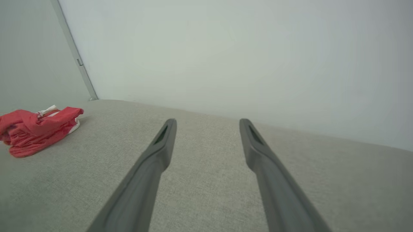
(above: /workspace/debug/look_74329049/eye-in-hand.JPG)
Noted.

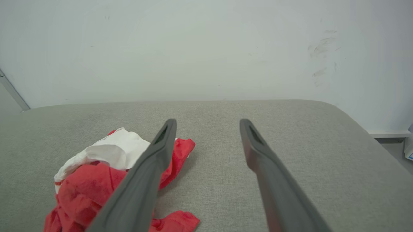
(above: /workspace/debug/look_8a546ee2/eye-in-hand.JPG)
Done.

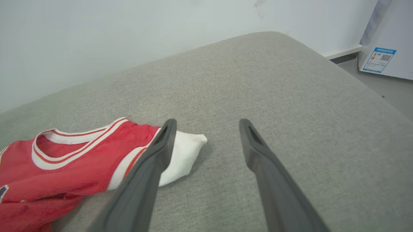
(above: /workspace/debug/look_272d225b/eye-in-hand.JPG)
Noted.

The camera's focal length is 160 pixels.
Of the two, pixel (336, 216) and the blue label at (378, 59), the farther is the blue label at (378, 59).
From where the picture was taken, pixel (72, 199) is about 16.8 cm away.
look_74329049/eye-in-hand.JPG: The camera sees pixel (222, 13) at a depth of 48.4 cm.
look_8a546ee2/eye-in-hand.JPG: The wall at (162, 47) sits 57.8 cm from the camera.
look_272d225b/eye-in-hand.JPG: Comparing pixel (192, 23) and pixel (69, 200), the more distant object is pixel (192, 23).
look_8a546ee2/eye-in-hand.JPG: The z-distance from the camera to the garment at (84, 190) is 14.7 cm.
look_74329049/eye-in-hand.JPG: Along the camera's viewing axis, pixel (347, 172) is 27.2 cm out.
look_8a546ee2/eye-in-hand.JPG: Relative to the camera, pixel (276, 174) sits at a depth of 6.9 cm.
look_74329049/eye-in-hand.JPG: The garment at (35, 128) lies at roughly 31.6 cm from the camera.
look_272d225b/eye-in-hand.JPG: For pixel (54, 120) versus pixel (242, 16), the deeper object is pixel (242, 16).
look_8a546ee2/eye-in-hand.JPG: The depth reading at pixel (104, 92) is 70.4 cm.
